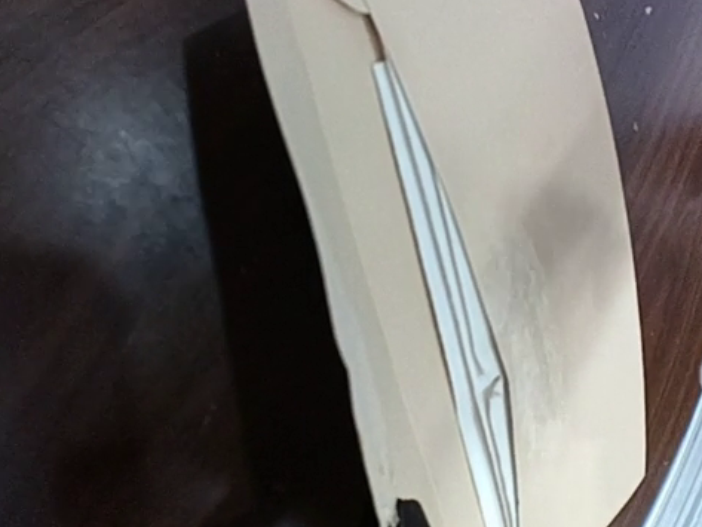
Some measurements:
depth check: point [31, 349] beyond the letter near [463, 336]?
nope
